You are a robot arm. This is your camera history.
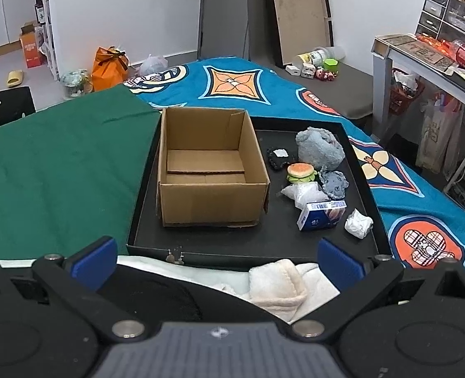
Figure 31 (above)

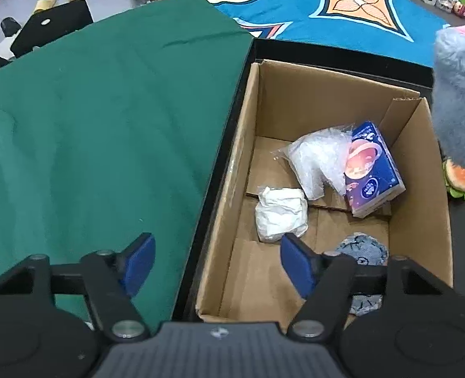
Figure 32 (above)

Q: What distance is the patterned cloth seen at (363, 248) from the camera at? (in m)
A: 0.219 meters.
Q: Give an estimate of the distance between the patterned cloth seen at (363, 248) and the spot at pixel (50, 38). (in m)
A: 1.082 meters.
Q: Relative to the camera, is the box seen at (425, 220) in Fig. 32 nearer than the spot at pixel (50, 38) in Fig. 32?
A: Yes.
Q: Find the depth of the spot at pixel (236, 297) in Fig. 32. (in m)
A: 0.230 meters.
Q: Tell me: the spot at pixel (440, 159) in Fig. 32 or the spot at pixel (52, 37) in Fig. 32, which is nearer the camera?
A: The spot at pixel (440, 159) in Fig. 32.
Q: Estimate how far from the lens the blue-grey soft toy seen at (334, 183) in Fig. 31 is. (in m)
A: 0.536 meters.
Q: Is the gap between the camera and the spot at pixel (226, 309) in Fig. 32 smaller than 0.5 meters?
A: Yes.
